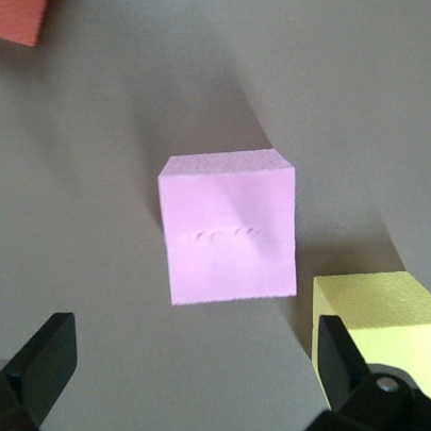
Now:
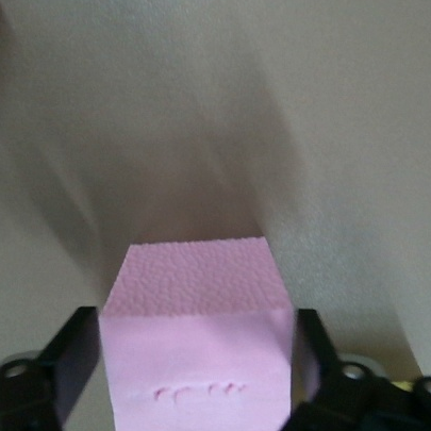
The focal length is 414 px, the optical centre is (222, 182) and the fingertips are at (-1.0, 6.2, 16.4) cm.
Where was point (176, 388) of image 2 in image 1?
[212, 231]
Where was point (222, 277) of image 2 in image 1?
[242, 161]
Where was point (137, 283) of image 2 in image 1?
[181, 166]
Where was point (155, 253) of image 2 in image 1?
[191, 157]
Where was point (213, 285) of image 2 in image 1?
[236, 164]
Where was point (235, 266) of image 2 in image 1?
[251, 158]
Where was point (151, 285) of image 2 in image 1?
[191, 166]
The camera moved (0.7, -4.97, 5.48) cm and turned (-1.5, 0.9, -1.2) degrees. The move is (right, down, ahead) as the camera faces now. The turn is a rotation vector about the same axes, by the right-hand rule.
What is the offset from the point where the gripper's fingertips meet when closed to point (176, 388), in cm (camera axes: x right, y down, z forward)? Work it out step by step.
In image 1: (212, 231)
Lens distortion: small
Corrected for the turn = (212, 231) rotated by (1.5, -0.9, 1.2) degrees = (205, 220)
Shift in y = 220 - 388 = -168 px
Pixels from centre = 220 - 182 = 38 px
Depth = (focal length × move down - pixels from centre × move ahead) / shift = (414 × (-4.97) - 38 × 5.48) / (-168) = (-2057.58 - 208.24) / (-168) = -2265.82 / (-168) = 13.5 cm
Right of the camera = (x - centre x) × depth / focal length = (176 - 222) × 13.5 / 414 = -1.5 cm
Down from the camera = (y - centre y) × depth / focal length = (388 - 182) × 13.5 / 414 = 6.7 cm
Offset = (right, down, depth) - fingertips = (-1.5, 6.7, 13.5) - (-1.0, 6.2, 16.4) = (-0.5, 0.5, -2.9) cm
Would closing now pinch that exact spot? maybe
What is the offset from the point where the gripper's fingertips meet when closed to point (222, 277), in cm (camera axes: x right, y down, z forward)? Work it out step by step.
In image 1: (242, 161)
Lens distortion: small
Corrected for the turn = (242, 161) rotated by (1.5, -0.9, 1.2) degrees = (236, 150)
Shift in y = 150 - 277 = -127 px
Pixels from centre = 150 - 182 = -32 px
Depth = (focal length × move down - pixels from centre × move ahead) / shift = (414 × (-4.97) - (-32) × 5.48) / (-127) = (-2057.58 - (-175.36)) / (-127) = -1882.22 / (-127) = 14.8 cm
Right of the camera = (x - centre x) × depth / focal length = (222 - 222) × 14.8 / 414 = 0.0 cm
Down from the camera = (y - centre y) × depth / focal length = (277 - 182) × 14.8 / 414 = 3.4 cm
Offset = (right, down, depth) - fingertips = (0.0, 3.4, 14.8) - (-1.0, 6.2, 16.4) = (1.0, -2.8, -1.6) cm
Would closing now pinch that exact spot? no
